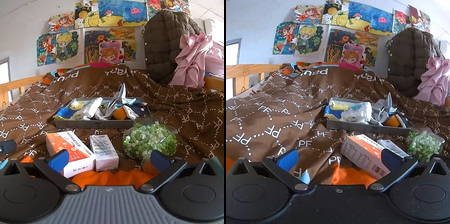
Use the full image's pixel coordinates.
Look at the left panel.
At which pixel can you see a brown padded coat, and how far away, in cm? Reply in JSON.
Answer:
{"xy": [163, 43], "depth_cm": 78.4}

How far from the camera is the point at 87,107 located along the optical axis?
0.455 m

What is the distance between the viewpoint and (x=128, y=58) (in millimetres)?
1213

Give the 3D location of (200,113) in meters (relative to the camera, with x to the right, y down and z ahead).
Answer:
(0.311, 0.001, 0.375)

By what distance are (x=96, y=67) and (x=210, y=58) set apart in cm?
73.2

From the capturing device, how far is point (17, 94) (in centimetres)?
118.9

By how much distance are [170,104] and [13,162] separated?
1.819 ft

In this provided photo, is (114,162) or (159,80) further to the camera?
(159,80)

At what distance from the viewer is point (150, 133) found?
0.303m

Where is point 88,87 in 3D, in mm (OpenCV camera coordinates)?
(-141, -147, 745)

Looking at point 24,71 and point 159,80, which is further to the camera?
point 24,71

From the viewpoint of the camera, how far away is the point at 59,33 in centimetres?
110.3

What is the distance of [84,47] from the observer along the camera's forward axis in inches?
46.06

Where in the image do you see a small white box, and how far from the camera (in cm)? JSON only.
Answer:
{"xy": [104, 151], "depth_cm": 28.5}

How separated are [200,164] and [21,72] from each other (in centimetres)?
171.6

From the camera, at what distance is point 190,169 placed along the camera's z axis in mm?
70

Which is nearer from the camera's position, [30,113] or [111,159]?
[111,159]

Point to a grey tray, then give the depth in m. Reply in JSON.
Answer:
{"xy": [94, 124], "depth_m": 0.421}

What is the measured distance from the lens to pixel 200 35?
51.9 centimetres

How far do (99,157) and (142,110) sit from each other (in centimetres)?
25.4

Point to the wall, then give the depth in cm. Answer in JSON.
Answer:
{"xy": [92, 29], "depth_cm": 110.8}
